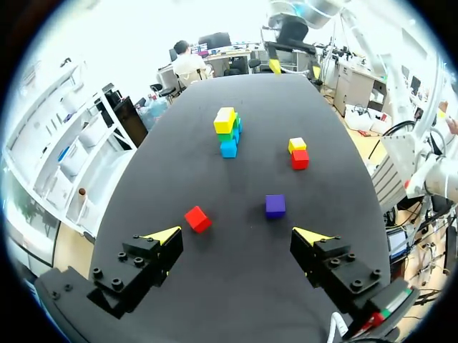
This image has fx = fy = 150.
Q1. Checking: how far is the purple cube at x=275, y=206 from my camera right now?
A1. 231 mm

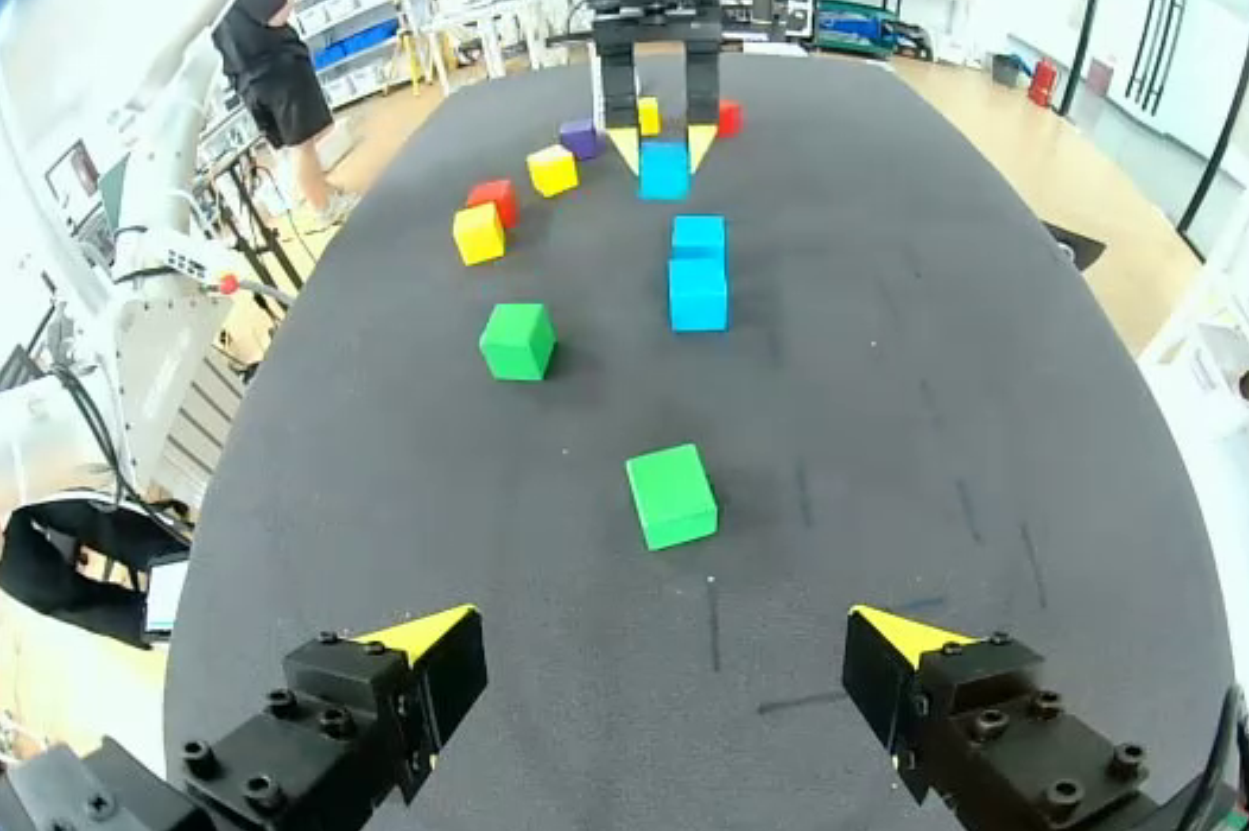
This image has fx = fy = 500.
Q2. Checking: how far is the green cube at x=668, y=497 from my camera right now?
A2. 194 mm

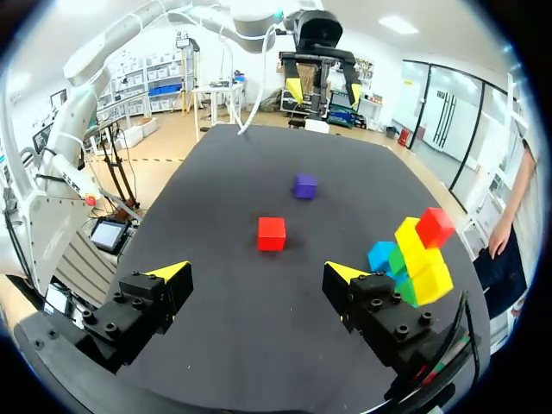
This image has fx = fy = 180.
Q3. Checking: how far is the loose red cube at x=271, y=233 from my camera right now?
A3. 205 mm

